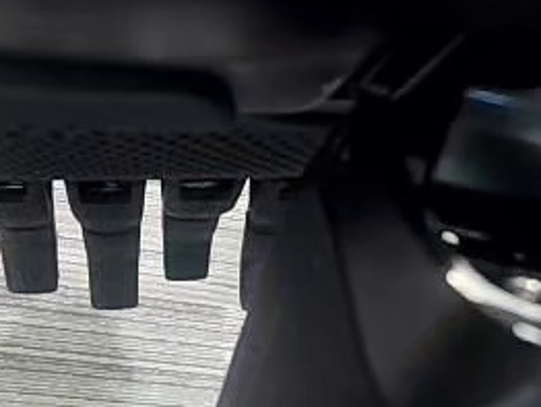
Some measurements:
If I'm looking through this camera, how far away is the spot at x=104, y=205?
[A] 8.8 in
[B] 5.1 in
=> [B] 5.1 in
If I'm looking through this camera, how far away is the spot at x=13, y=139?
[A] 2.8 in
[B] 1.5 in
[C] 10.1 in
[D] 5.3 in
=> [A] 2.8 in
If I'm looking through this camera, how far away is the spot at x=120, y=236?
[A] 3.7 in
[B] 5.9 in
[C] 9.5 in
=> [B] 5.9 in
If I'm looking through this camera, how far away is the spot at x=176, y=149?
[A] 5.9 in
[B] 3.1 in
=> [B] 3.1 in
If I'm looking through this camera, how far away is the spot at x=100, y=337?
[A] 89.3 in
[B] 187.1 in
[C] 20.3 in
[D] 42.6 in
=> [C] 20.3 in
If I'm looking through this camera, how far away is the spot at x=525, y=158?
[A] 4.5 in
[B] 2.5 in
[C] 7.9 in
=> [B] 2.5 in
